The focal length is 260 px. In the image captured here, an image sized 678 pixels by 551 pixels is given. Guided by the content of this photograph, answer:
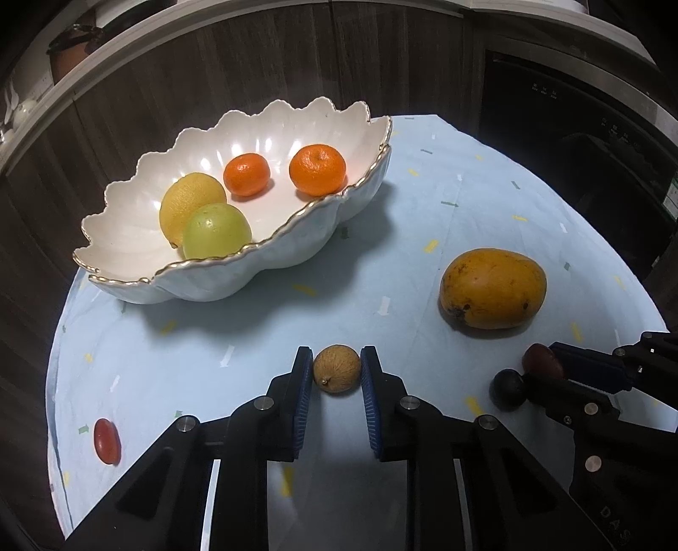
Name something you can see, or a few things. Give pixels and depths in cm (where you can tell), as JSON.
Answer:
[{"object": "green fruit", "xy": [216, 231], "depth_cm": 14.1}, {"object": "small tan fruit", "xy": [337, 369], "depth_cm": 10.9}, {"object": "scalloped white bowl", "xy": [271, 263], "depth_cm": 12.7}, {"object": "small red fruit", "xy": [107, 441]}, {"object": "mango", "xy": [492, 288], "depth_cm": 11.2}, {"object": "pale blue tablecloth", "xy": [254, 339], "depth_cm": 14.3}]

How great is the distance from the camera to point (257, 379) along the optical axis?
0.128 metres

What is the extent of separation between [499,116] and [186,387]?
801mm

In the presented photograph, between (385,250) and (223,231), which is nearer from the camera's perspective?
(223,231)

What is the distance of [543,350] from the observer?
0.329ft

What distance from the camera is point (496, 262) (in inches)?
4.65

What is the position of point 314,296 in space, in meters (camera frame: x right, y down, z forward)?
(-0.013, 0.005, 0.158)

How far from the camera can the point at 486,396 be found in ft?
0.351

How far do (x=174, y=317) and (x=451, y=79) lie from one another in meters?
0.780

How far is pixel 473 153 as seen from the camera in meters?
0.253

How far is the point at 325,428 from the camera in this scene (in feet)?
0.361

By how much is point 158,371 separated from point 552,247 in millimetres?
304

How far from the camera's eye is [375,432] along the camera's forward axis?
0.074m

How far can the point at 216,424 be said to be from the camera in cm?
7.0

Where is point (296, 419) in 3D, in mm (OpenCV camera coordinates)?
(-12, 42, 75)

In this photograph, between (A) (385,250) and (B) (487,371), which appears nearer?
(B) (487,371)

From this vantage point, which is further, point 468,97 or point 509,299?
point 468,97

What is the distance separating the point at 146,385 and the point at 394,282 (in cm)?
17.3
